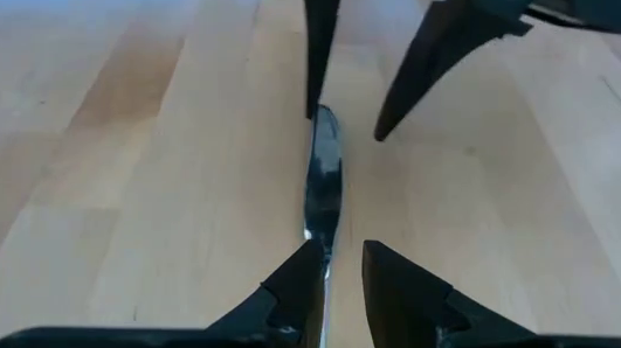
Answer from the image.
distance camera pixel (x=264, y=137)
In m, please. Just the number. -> 0.219
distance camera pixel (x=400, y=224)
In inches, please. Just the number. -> 7.4
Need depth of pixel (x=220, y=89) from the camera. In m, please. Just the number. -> 0.244
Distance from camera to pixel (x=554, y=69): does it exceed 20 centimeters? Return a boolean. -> true
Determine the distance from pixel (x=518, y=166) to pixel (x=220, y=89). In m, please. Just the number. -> 0.186
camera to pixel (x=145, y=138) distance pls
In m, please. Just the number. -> 0.211
